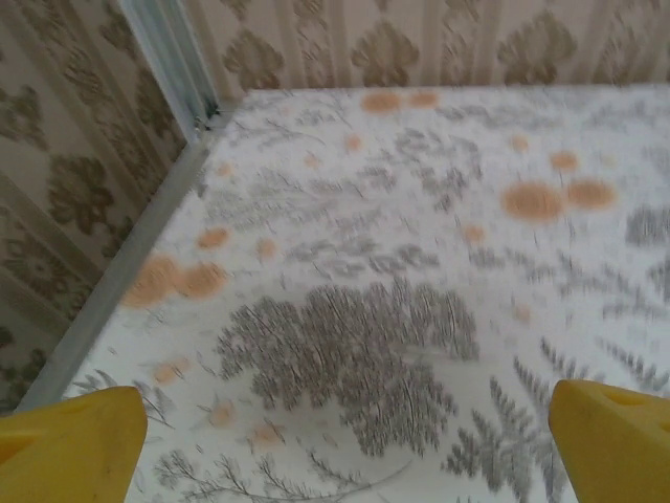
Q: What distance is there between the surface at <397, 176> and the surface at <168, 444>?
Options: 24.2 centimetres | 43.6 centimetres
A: 24.2 centimetres
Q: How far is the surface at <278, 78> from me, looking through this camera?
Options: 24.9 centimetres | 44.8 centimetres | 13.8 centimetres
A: 44.8 centimetres
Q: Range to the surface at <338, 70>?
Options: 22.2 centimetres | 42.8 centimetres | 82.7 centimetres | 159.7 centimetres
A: 42.8 centimetres
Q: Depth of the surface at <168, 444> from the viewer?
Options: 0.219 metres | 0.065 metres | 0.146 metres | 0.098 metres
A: 0.219 metres
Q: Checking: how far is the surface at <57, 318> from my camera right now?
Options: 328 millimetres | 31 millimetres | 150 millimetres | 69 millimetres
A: 328 millimetres
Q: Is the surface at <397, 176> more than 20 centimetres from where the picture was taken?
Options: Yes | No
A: Yes
